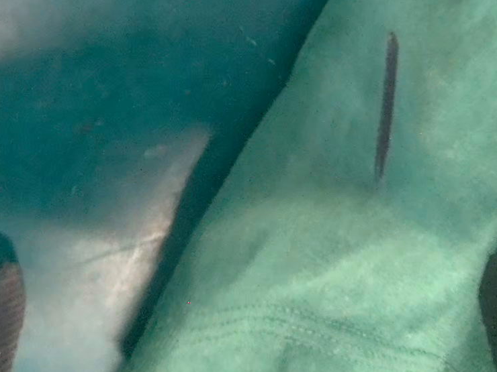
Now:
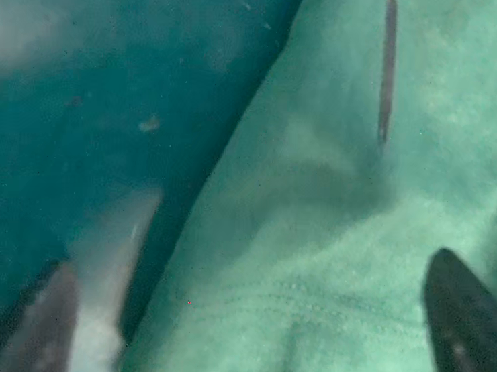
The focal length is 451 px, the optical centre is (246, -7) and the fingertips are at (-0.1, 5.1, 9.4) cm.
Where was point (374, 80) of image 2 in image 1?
[373, 116]
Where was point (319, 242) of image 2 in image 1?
[314, 269]
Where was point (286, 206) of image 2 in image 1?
[283, 234]
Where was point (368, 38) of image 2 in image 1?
[369, 77]
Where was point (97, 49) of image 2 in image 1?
[108, 80]
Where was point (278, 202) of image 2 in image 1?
[276, 230]
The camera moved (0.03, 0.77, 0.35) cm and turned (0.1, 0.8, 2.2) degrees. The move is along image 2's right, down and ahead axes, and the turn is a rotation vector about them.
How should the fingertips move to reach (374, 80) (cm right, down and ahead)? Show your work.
In image 1: (373, 116)
Lens distortion: small, but non-square pixels can throw off triangulation
Estimated depth ~ 10.9 cm
Right of the camera = (x - centre x) * depth / focal length = (374 - 246) * 10.9 / 451 = 3.1 cm
Down from the camera = (y - centre y) * depth / focal length = (80 - (-7)) * 10.9 / 451 = 2.1 cm
From the fingertips = (right, down, depth) - fingertips = (3.1, 2.1, 10.9) - (-0.1, 5.1, 9.4) = (3.2, -3.0, 1.5) cm
Is that point where the fingertips would close? no
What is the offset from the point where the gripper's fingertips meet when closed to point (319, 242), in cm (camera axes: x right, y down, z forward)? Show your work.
In image 1: (314, 269)
Lens distortion: small, but non-square pixels can throw off triangulation
Estimated depth ~ 10.9 cm
Right of the camera ~ 1.8 cm
Down from the camera ~ 5.6 cm
From the fingertips = (right, down, depth) - fingertips = (1.8, 5.6, 10.9) - (-0.1, 5.1, 9.4) = (1.9, 0.5, 1.5) cm
Is that point where the fingertips would close? maybe
